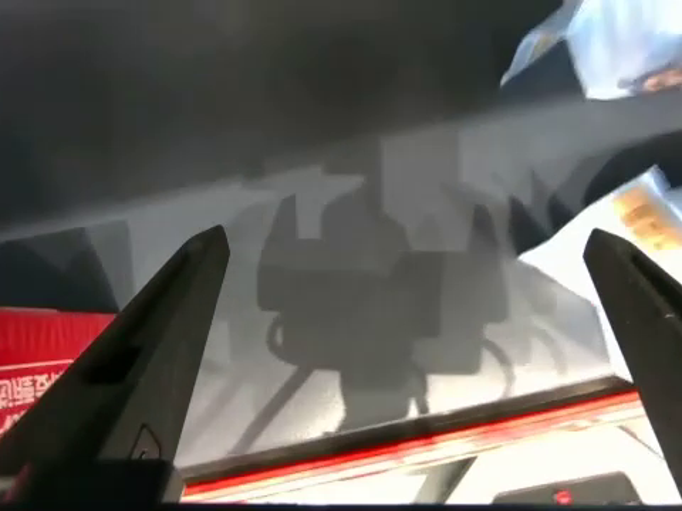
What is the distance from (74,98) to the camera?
0.844ft

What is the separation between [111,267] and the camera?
0.236 metres

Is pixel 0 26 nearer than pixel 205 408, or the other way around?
pixel 205 408

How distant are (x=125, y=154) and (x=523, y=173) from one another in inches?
7.83

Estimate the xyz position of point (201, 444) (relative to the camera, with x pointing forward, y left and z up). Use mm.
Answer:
(211, 61, -84)

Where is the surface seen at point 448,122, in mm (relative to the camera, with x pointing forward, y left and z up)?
(230, -54, 66)

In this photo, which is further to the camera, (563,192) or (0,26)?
(0,26)

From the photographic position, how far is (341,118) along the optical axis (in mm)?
236

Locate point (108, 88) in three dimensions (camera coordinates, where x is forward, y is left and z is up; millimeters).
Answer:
(255, 120, 87)

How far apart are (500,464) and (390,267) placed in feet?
0.333

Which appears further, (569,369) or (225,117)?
(225,117)

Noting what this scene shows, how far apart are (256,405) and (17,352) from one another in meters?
0.093

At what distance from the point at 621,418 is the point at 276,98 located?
22.2 centimetres

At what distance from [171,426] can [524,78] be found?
220 mm

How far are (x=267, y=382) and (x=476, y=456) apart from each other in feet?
0.325

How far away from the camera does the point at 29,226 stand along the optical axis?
24.7 centimetres

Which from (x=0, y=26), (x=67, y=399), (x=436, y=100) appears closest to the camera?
(x=67, y=399)

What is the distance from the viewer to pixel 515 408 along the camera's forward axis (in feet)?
0.664

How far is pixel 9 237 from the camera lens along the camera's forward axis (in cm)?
24.7

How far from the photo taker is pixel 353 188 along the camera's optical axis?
22.9 centimetres

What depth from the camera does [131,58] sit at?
0.256m

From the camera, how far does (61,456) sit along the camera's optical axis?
0.069m

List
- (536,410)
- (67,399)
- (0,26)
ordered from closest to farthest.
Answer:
(67,399) < (536,410) < (0,26)
